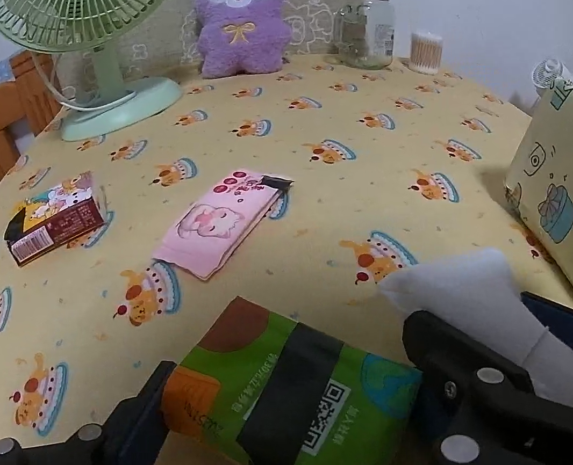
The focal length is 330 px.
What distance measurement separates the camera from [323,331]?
135 millimetres

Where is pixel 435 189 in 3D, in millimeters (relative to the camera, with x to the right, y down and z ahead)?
(102, -32, 213)

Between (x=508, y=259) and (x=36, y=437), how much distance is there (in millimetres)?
262

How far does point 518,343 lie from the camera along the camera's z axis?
0.079 metres

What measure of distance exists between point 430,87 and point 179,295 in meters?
0.435

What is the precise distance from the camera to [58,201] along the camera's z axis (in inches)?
7.21

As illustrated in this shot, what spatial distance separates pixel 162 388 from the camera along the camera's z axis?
0.090 meters

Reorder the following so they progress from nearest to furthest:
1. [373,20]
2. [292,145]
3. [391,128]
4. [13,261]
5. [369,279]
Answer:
[369,279], [13,261], [292,145], [391,128], [373,20]

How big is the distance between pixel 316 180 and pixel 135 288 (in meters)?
0.133

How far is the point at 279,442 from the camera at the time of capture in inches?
3.06

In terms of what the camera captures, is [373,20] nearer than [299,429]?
No

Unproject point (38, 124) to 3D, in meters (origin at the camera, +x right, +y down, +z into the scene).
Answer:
(-0.459, -0.221, 0.470)

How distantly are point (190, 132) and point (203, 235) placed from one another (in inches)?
6.73

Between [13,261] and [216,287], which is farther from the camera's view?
[13,261]

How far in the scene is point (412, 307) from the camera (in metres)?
0.110

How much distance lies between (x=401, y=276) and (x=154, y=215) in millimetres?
157

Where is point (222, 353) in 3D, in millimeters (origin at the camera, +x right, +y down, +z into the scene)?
(-21, 39, 101)

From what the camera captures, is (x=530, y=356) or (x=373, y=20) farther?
(x=373, y=20)

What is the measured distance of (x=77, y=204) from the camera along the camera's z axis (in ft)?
0.590

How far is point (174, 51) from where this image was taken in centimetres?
50.6

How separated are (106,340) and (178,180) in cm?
13.2

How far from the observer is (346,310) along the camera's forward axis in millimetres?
142

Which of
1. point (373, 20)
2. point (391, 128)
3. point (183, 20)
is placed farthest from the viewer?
point (183, 20)
